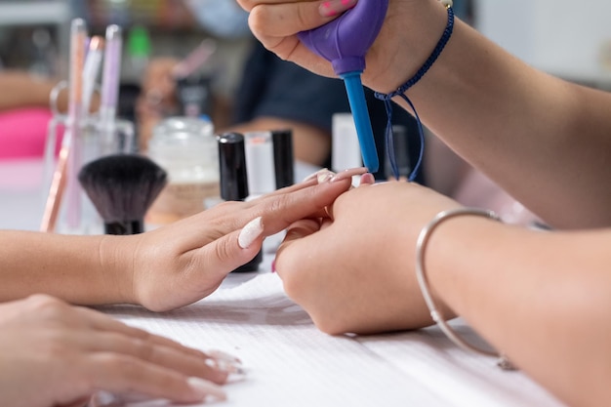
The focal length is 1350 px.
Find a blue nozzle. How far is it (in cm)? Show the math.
Position in the image: (361, 119)
Endpoints: (350, 72), (374, 172)
Apparent span = sqrt((374 - 350)**2 + (172 - 72)**2) = 103 px
Actual span ~ 4.9 cm
Depth = focal length * actual span / apparent span = 1350 * 4.9 / 103 = 64.2 cm
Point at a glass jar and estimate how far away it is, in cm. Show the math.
Position in the image: (183, 167)
Endpoints: (177, 220), (189, 117)
Apparent span = sqrt((189 - 177)**2 + (220 - 117)**2) = 104 px
Actual span ~ 6.7 cm
Depth = focal length * actual span / apparent span = 1350 * 6.7 / 104 = 87.0 cm
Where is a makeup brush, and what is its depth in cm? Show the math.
Position in the image: (122, 189)
Endpoints: (115, 154), (131, 233)
Apparent span = sqrt((131 - 115)**2 + (233 - 154)**2) = 81 px
Actual span ~ 4.4 cm
Depth = focal length * actual span / apparent span = 1350 * 4.4 / 81 = 73.3 cm
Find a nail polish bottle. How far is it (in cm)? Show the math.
Position in the image: (235, 180)
Endpoints: (227, 133), (250, 270)
Apparent span = sqrt((250 - 227)**2 + (270 - 133)**2) = 139 px
Actual span ~ 7.5 cm
Depth = focal length * actual span / apparent span = 1350 * 7.5 / 139 = 72.8 cm
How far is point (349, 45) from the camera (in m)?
0.64
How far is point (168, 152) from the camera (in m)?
0.89
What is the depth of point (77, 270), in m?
0.64
